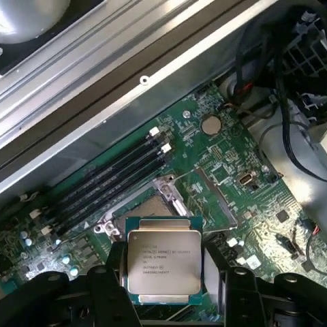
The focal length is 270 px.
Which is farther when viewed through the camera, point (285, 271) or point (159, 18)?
point (159, 18)

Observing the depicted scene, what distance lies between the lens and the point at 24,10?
0.874 ft

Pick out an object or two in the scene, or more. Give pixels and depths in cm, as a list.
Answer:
- motherboard (233, 164): 29.0 cm
- cpu (163, 263): 13.6 cm

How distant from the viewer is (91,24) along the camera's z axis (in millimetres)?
310

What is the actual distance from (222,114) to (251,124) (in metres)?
0.041

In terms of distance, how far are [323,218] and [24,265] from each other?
1.090ft

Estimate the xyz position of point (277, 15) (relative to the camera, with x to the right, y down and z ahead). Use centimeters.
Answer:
(9.6, -12.4, 23.2)

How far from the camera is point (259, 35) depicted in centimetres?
25.5

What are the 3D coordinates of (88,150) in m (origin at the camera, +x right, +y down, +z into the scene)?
(-0.068, -0.012, 0.241)

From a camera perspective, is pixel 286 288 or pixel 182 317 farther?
pixel 182 317

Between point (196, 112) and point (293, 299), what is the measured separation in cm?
22.1

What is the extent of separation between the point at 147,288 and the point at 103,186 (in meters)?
0.163

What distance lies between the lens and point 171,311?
27.6 centimetres

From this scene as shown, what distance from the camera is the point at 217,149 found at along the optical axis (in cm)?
28.9

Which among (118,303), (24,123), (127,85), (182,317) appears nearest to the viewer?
(118,303)

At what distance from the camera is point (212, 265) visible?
123mm

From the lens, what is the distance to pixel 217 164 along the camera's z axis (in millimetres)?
289

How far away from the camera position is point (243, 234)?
0.289 metres
